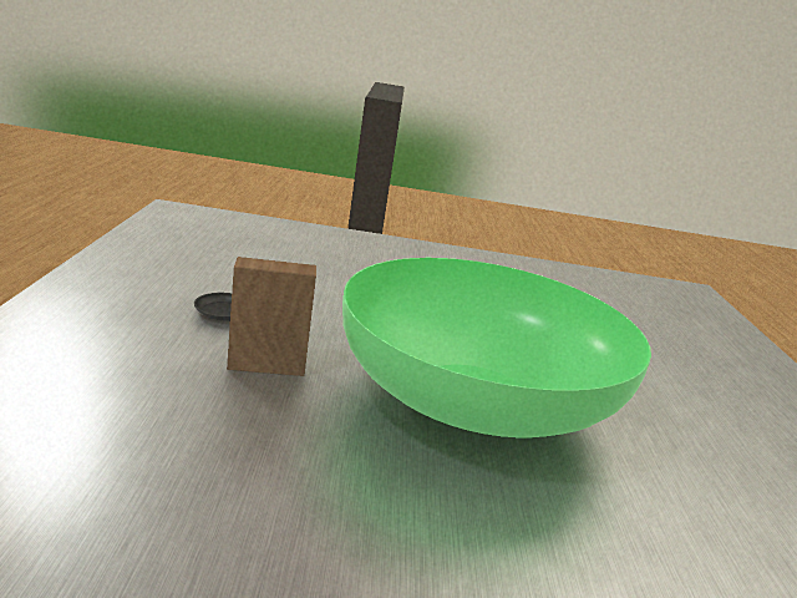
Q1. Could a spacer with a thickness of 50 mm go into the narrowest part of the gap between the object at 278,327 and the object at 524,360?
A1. No

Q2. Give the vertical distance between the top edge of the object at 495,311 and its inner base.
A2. 77 mm

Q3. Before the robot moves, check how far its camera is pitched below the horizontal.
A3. 22 degrees

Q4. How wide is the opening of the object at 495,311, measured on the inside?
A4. 245 mm

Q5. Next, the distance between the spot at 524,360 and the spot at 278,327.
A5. 233 mm

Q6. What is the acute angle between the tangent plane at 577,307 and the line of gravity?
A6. 8 degrees

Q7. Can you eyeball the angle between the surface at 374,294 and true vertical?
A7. 21 degrees

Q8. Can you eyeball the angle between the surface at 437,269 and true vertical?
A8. 5 degrees

